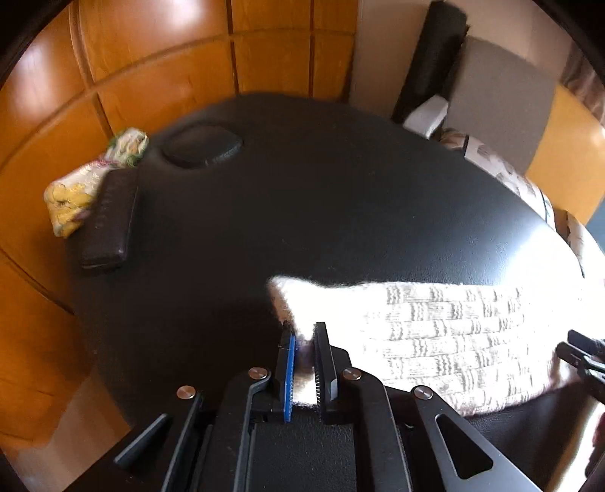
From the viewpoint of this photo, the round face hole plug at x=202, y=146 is 29.7 centimetres away.
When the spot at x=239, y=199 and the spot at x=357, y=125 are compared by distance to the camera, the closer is the spot at x=239, y=199.
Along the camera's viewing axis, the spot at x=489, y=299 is 17.1 centimetres out.
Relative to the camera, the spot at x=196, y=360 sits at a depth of 14.6 centimetres.
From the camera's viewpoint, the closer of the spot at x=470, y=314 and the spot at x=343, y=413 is the spot at x=343, y=413.
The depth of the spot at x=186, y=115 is 37.9 centimetres.
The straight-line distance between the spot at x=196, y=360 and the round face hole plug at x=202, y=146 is 29.9 centimetres.
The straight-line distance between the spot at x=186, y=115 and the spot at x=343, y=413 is 55.0 centimetres.
